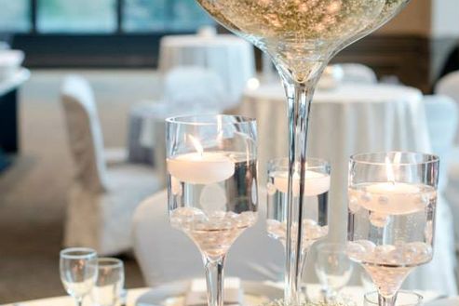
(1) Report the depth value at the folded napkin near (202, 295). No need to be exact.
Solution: I'd say 9 ft.
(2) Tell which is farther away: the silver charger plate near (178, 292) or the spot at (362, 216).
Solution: the silver charger plate near (178, 292)
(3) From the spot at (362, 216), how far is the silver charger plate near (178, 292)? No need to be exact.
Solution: 3 ft or so.
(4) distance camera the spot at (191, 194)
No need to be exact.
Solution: I'd say 7 ft.
